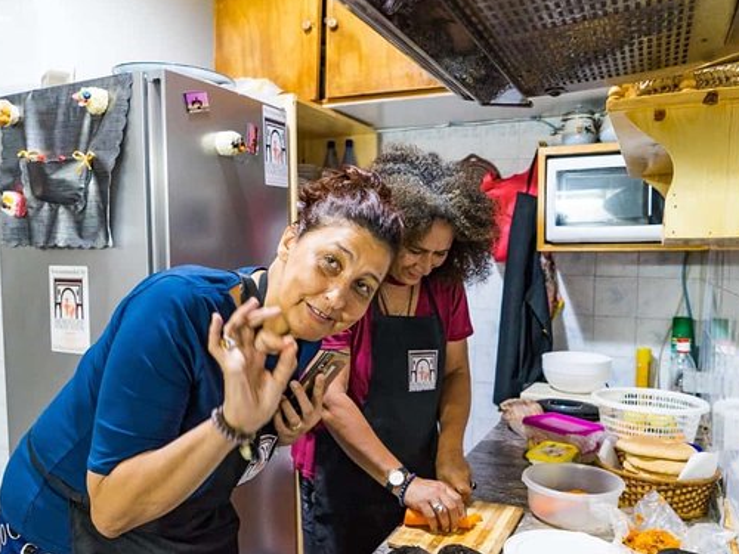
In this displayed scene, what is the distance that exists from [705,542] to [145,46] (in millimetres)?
2284

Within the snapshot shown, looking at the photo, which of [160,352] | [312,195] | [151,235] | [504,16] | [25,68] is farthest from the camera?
[25,68]

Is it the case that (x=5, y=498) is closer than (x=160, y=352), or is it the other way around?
(x=160, y=352)

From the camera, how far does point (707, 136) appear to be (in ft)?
3.59

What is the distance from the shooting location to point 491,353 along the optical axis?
9.93 ft

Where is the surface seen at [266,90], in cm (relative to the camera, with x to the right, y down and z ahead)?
(-39, -70, 242)

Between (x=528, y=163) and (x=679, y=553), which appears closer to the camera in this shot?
(x=679, y=553)

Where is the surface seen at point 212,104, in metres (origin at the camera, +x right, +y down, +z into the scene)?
(-0.43, -0.47, 1.74)

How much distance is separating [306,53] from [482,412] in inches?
70.5

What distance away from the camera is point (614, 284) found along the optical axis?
282 cm

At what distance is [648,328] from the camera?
2.77 meters

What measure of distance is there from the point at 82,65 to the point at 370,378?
4.52 feet

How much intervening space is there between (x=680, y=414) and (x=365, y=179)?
869mm

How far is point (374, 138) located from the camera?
10.4 ft

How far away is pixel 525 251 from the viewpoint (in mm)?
2711

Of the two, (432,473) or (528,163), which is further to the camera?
(528,163)

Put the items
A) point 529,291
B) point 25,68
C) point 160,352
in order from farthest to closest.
point 529,291
point 25,68
point 160,352

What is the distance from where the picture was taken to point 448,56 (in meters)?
0.90

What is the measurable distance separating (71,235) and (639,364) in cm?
223

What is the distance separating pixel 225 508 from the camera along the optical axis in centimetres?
127

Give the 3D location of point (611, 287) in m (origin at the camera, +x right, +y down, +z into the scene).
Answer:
(1.05, 0.05, 2.82)

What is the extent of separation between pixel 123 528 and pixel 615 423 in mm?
1064

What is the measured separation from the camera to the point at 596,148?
2.45 meters
